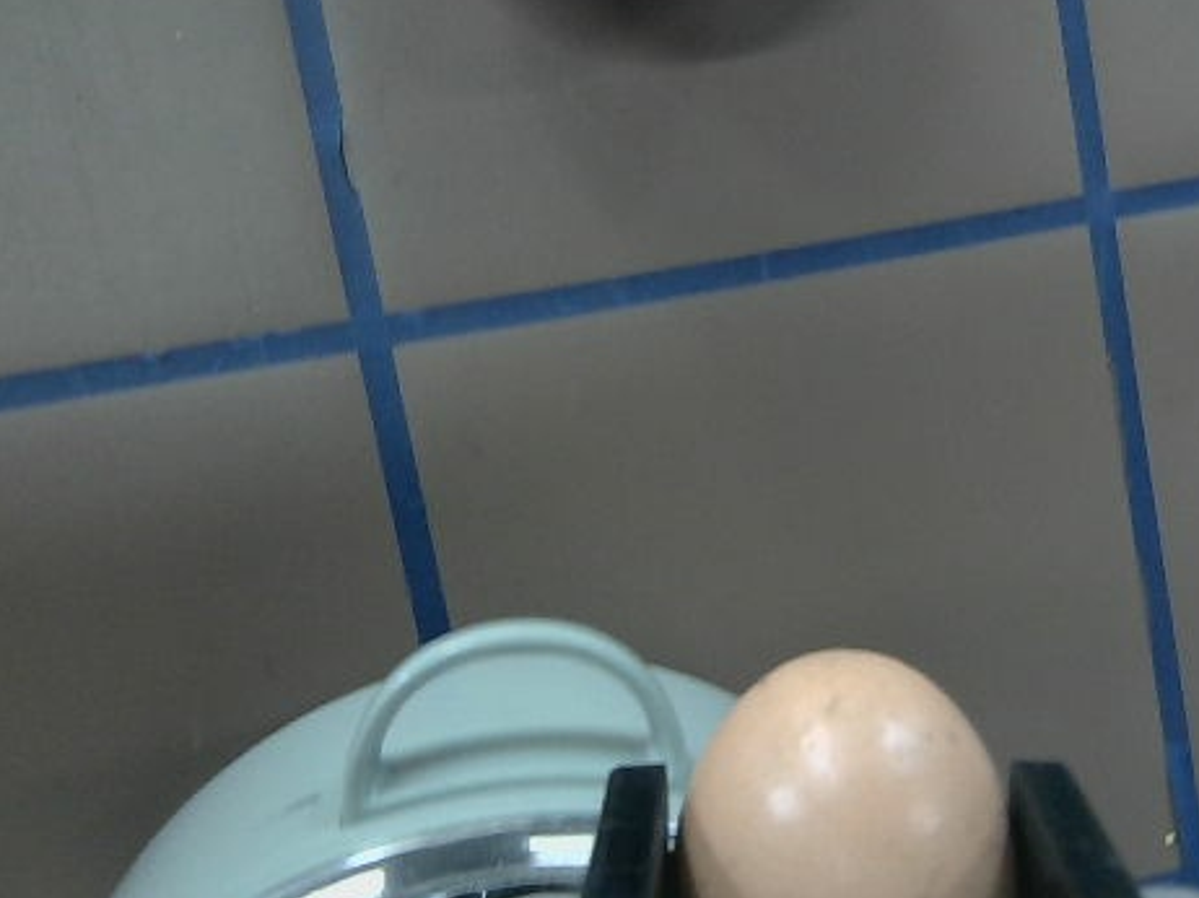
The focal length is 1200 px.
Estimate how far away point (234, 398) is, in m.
0.350
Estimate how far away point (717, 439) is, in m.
0.379
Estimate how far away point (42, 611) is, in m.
0.342
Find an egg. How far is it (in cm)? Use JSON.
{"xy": [844, 855], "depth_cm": 13.4}
